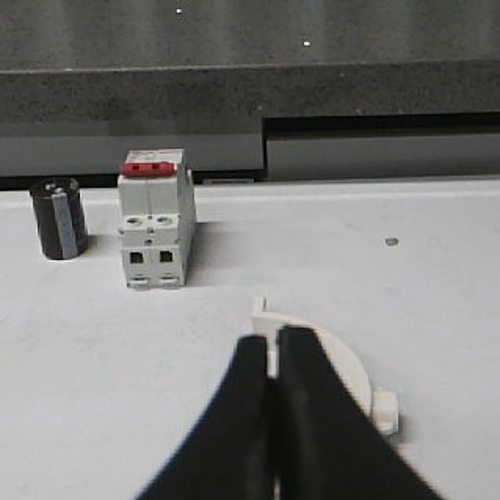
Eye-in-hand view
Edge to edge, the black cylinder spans 2.7 cm.
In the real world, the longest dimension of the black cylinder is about 5.3 cm.
